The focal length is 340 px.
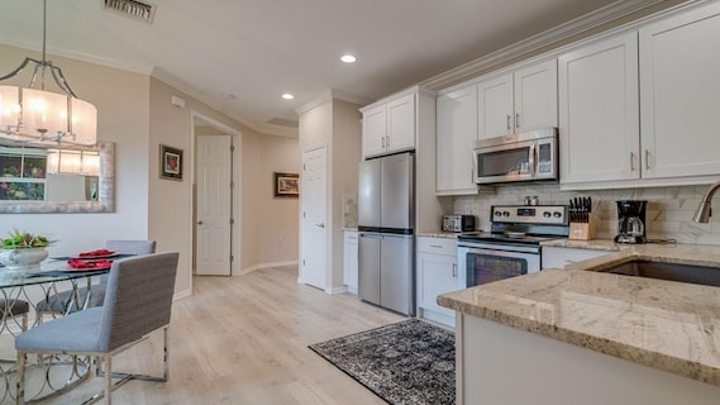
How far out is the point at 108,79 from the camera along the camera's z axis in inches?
144

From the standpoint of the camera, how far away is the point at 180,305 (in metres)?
3.97

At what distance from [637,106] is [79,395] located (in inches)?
158

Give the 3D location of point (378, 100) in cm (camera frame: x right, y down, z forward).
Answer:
(25, -129, 434)

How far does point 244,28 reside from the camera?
3.04m

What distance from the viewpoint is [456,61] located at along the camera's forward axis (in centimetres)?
361

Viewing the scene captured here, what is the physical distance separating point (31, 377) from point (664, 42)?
15.4ft

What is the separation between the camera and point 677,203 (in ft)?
7.53

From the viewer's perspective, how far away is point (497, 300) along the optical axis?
88 centimetres

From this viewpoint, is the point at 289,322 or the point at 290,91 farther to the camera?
the point at 290,91

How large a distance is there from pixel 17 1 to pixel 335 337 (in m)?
3.59

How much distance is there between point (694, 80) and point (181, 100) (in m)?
4.91

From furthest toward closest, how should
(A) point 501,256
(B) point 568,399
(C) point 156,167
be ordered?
(C) point 156,167 → (A) point 501,256 → (B) point 568,399

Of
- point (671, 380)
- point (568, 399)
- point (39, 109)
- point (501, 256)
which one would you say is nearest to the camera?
point (671, 380)

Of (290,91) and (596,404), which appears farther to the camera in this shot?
(290,91)

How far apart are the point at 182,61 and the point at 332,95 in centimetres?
170

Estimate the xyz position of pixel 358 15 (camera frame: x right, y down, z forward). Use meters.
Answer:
(0.00, -1.51, 2.80)

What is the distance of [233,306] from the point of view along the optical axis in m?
3.91

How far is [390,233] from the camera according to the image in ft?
12.2

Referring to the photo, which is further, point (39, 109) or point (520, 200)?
point (520, 200)

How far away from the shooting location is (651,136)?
86.7 inches

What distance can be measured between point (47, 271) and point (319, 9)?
101 inches

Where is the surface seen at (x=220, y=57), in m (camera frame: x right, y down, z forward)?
(-1.42, -1.49, 3.61)
